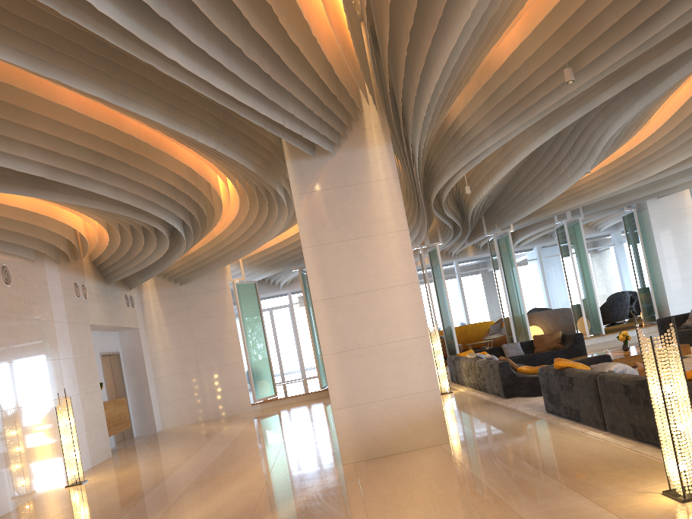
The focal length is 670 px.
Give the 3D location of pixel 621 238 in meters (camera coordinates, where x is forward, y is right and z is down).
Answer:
(25.35, 10.51, -0.80)

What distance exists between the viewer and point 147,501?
24.8 ft

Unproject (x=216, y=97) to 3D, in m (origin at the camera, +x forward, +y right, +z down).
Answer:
(5.69, -1.06, -1.33)

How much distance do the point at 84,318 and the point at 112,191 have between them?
5.84 metres

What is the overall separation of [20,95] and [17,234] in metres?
4.88

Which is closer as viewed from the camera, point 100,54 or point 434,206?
point 100,54

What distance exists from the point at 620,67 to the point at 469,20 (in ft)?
6.84

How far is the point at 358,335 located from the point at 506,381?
11.7 feet

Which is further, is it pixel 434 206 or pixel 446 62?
pixel 434 206

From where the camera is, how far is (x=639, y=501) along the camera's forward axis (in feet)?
13.8

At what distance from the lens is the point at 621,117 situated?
8937mm

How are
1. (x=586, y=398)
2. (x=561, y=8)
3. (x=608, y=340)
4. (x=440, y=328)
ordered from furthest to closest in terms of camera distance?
(x=440, y=328)
(x=608, y=340)
(x=586, y=398)
(x=561, y=8)

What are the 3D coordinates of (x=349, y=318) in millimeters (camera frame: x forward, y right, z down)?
(7677, 36, 674)

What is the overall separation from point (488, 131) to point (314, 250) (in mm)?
2803

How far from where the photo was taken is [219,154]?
776 cm

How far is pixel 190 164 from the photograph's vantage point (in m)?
8.81

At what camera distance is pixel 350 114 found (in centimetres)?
797

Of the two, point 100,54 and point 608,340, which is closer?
point 100,54

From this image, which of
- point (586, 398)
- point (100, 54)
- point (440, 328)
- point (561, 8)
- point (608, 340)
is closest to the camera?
point (100, 54)

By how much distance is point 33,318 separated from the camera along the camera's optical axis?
10.8 metres

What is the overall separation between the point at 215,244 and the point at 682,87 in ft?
30.2

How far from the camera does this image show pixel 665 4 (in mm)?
5737

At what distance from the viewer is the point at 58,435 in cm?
1075
